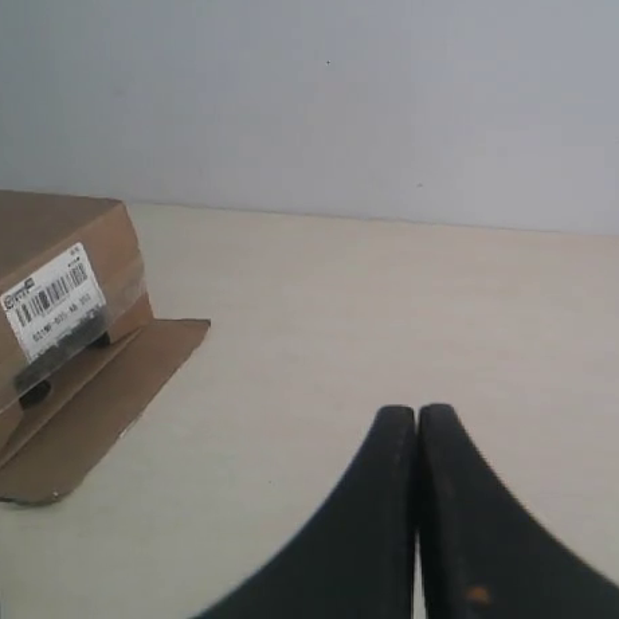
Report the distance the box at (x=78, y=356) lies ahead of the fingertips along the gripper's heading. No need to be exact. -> 29 cm.
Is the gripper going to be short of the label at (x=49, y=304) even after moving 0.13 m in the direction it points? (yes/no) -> Yes.
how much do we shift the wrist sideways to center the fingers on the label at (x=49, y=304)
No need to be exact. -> 21 cm to the left.
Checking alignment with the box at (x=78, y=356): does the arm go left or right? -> Left.
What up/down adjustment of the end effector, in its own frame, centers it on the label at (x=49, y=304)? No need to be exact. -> 8 cm down.
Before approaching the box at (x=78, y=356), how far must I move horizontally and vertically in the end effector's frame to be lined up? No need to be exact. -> 22 cm to the left and 13 cm down.
